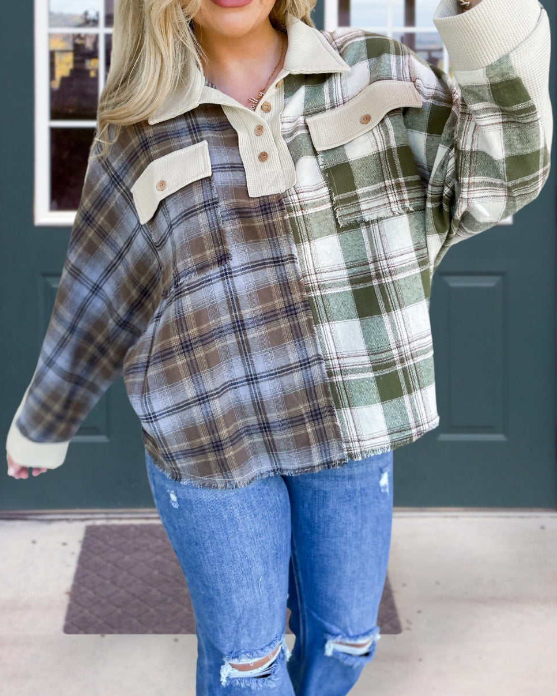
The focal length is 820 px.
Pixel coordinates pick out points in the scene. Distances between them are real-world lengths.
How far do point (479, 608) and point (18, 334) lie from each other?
1.96 meters

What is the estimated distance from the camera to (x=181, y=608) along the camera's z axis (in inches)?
101

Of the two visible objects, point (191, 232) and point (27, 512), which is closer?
point (191, 232)

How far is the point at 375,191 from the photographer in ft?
4.22

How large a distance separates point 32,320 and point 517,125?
97.1 inches

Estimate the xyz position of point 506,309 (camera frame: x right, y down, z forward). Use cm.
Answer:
(89, -15, 320)

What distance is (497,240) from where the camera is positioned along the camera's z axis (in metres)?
3.16

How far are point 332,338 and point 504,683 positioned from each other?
1333mm

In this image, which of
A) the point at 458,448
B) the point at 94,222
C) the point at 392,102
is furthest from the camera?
the point at 458,448

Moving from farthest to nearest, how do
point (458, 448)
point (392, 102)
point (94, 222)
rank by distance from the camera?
1. point (458, 448)
2. point (94, 222)
3. point (392, 102)

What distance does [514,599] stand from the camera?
259 cm

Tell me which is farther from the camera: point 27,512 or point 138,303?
point 27,512

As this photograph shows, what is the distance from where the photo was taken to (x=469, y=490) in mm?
3257

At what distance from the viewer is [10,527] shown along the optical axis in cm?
317

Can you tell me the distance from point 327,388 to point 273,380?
9 cm

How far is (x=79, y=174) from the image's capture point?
3.21m

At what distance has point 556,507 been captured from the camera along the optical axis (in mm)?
3267

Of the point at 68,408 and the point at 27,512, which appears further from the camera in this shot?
the point at 27,512

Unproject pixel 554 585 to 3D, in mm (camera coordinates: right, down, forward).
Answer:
(903, 776, 2675)

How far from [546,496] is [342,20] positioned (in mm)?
2028

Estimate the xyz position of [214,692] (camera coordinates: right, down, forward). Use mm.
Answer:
(-108, 577, 1371)

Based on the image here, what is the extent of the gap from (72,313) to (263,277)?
44 centimetres

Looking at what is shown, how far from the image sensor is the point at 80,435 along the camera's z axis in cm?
323
